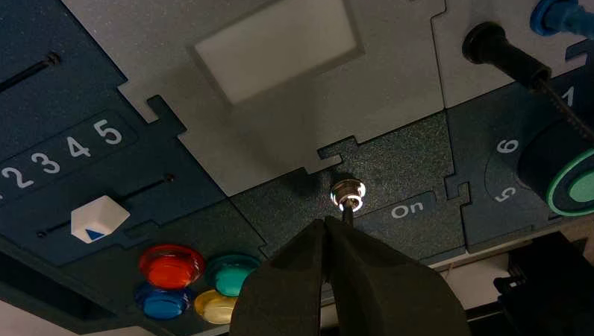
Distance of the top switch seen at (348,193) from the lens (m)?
0.144 metres
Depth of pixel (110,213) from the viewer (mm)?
134 millimetres
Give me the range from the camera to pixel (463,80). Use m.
0.120 metres
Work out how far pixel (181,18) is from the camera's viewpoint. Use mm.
99 millimetres
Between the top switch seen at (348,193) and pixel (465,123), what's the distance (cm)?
5.6 centimetres
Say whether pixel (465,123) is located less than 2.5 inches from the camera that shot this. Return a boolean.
False
